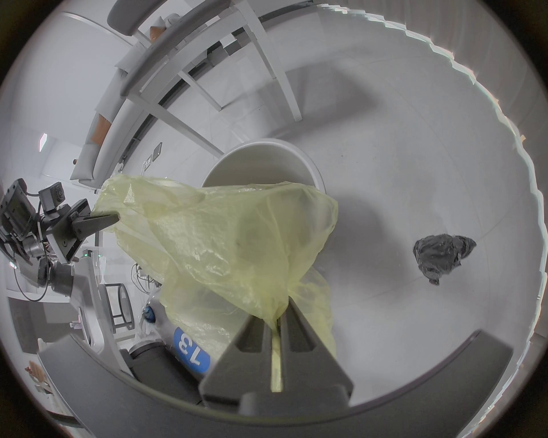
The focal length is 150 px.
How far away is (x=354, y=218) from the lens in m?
0.359

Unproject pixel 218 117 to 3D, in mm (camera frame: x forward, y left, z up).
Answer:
(657, 289, 537)

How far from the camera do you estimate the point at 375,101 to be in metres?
0.363

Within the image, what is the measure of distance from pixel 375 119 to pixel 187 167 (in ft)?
2.759

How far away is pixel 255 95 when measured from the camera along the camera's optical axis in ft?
1.898

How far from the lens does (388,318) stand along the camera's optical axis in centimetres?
28.0

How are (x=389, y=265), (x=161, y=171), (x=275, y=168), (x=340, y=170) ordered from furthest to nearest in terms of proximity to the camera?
(x=161, y=171) → (x=340, y=170) → (x=389, y=265) → (x=275, y=168)

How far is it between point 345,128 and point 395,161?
0.603 feet

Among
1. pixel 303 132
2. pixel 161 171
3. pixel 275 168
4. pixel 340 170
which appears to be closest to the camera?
pixel 275 168

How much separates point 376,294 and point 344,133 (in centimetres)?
46.9

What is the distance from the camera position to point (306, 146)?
0.441 m

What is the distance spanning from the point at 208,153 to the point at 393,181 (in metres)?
0.731

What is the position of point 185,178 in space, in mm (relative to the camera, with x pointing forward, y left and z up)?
(673, 451, 210)

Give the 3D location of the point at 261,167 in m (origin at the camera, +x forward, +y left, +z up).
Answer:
(0.274, 0.024, 0.098)

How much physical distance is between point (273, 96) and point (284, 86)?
0.834 ft

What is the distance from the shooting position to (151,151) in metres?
0.982

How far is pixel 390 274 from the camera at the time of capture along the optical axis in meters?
0.300

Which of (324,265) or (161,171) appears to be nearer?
(324,265)

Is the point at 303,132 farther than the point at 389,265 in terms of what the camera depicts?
Yes

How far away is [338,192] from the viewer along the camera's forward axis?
38.4 cm

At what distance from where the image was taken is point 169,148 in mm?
825

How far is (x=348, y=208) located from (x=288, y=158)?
24.2 centimetres

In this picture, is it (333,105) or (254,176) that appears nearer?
(254,176)
